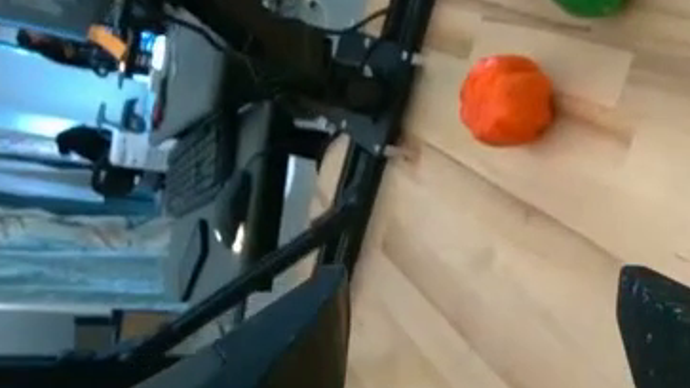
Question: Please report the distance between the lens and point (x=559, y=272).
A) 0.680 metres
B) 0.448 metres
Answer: B) 0.448 metres

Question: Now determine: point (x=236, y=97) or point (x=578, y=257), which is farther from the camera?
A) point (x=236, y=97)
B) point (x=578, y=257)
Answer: A) point (x=236, y=97)

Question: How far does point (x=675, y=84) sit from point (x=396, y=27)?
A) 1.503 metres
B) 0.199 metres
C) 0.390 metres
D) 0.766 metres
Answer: C) 0.390 metres

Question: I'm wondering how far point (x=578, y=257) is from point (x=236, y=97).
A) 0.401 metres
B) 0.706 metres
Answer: B) 0.706 metres

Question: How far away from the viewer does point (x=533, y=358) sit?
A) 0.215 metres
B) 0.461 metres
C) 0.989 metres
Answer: B) 0.461 metres

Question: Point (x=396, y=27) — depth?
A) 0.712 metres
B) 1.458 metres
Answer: A) 0.712 metres

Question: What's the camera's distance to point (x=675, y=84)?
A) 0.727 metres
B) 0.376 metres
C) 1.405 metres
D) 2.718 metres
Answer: B) 0.376 metres

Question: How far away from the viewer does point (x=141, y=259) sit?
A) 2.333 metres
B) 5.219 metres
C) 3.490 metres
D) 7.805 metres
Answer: B) 5.219 metres

